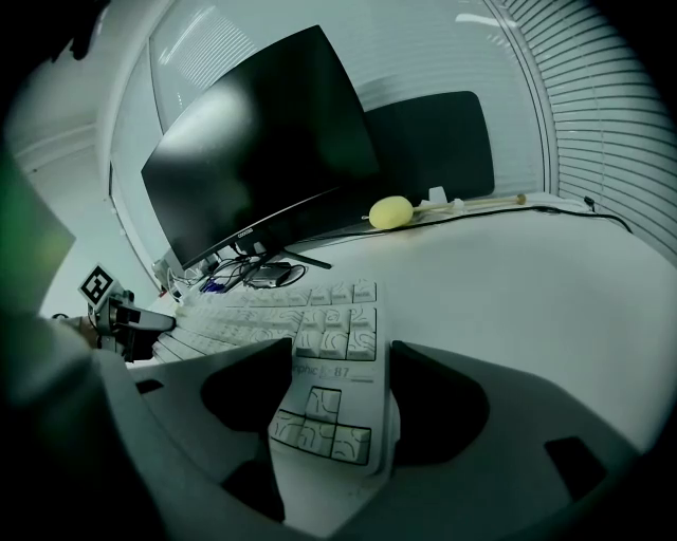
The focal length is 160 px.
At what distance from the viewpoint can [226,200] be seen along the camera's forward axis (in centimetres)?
28.9

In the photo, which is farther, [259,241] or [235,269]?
[259,241]

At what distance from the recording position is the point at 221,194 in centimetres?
28.5

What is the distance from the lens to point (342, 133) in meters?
0.228

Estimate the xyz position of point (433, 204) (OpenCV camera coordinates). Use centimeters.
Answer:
(20.1, -13.3, 30.2)

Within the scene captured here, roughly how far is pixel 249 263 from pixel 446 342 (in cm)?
49.4

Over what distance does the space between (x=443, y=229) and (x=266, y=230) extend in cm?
45.6

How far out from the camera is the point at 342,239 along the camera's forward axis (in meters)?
0.374

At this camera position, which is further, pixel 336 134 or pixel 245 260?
pixel 245 260

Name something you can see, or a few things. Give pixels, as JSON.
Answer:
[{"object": "keyboard", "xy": [323, 417]}]

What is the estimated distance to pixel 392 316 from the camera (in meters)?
0.157

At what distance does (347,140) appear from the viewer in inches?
9.15

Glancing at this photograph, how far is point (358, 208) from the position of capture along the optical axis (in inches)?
15.15

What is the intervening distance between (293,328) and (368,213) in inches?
13.73

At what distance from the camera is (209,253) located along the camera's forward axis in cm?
35.0

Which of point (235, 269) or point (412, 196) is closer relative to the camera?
point (412, 196)

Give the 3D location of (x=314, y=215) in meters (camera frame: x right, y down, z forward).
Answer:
(-0.066, -0.139, 0.417)

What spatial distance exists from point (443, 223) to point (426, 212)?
5.0cm
